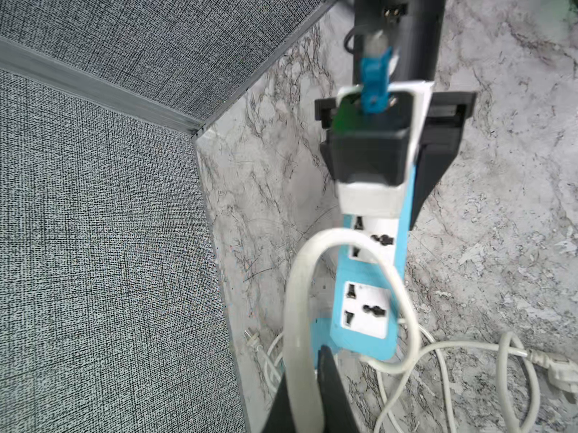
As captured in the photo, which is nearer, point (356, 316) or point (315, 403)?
point (315, 403)

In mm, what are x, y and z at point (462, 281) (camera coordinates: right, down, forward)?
(231, 81, 304)

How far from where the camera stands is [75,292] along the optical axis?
1.435ft

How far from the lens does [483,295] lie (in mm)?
290

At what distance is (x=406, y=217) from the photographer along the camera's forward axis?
164 mm

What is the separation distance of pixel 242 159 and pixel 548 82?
0.51 m

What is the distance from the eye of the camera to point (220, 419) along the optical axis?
52.8cm

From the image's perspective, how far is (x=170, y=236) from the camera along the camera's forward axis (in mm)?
583

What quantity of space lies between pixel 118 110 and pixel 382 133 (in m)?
0.68

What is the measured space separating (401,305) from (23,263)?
0.55m

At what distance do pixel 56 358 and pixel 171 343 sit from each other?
0.17m

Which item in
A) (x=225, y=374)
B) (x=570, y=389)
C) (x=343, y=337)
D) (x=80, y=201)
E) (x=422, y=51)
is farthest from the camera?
(x=225, y=374)

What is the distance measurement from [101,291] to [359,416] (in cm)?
49.2

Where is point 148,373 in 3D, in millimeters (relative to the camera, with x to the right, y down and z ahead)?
(-263, 277, 471)

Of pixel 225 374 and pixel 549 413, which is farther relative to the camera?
pixel 225 374

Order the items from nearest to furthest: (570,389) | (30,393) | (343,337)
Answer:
(343,337)
(570,389)
(30,393)

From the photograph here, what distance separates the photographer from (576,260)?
0.24 meters

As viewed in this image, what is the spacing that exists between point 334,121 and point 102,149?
1.985 feet

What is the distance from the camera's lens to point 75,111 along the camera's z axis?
527 millimetres

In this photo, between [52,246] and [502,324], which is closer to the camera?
[502,324]

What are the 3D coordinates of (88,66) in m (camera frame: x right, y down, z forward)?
(-0.398, -0.281, 0.521)

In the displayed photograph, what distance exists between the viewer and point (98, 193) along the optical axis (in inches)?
20.04

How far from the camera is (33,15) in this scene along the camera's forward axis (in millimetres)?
433
